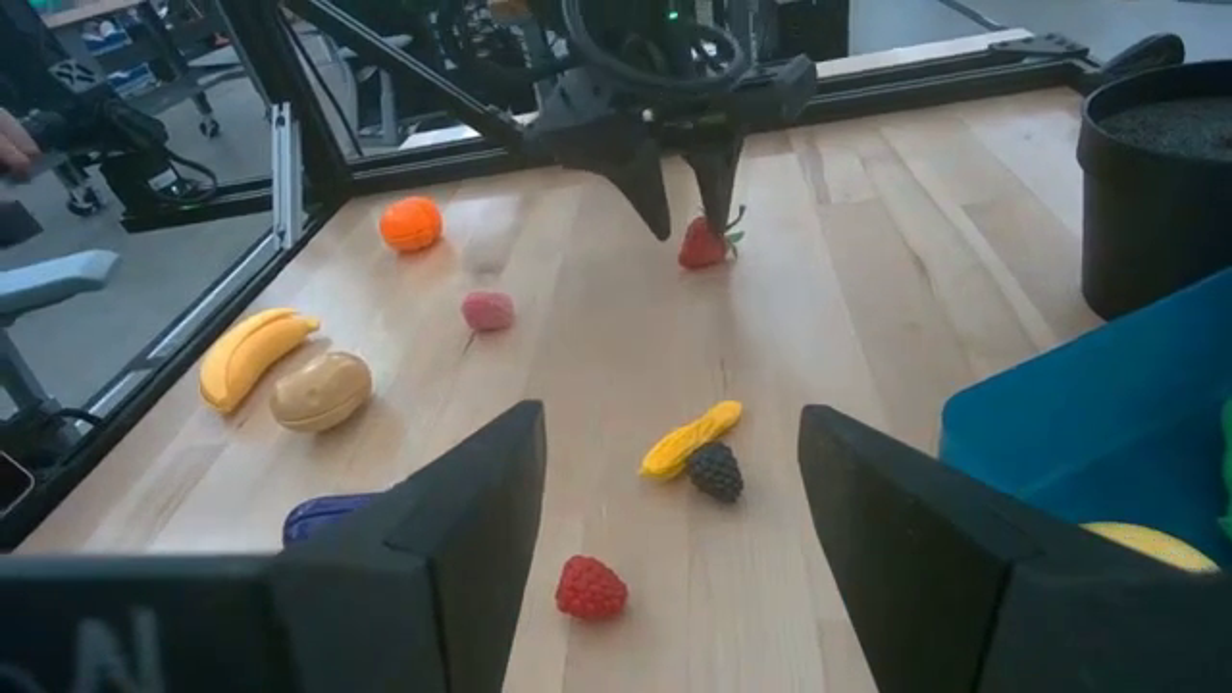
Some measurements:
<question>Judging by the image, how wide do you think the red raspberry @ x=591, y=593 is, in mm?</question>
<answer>26mm</answer>
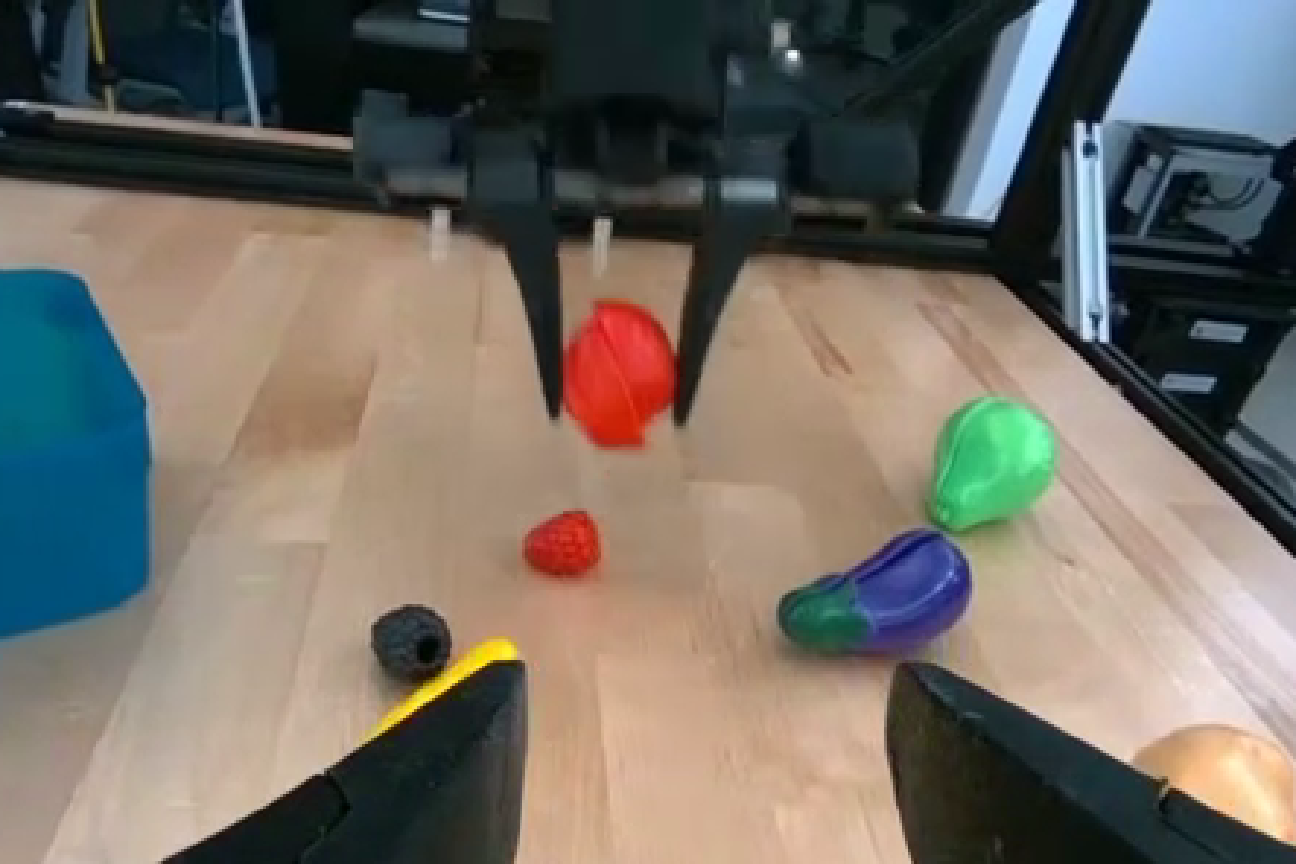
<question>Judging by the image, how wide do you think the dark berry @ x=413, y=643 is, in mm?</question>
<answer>22mm</answer>
